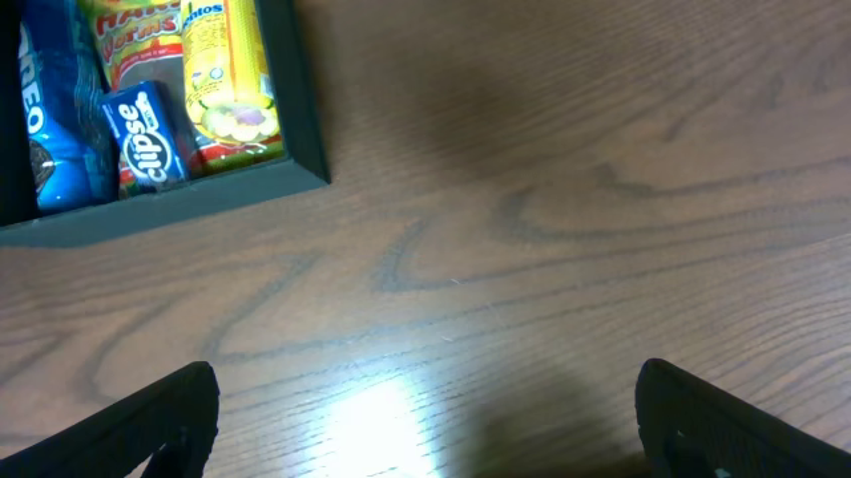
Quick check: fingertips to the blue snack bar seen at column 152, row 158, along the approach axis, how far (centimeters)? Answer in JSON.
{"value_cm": 19.5}
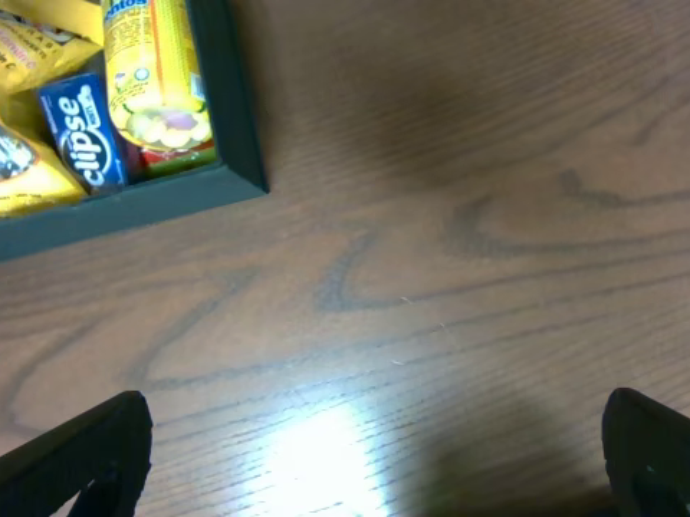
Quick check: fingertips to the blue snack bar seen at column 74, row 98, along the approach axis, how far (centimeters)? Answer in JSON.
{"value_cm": 20.0}
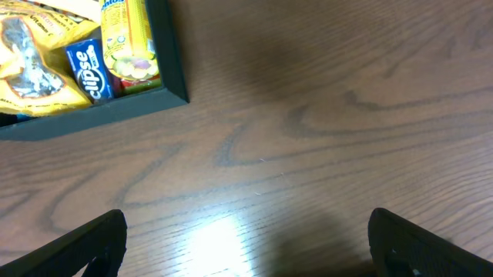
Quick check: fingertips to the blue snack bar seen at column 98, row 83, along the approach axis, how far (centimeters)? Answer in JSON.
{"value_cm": 19.2}
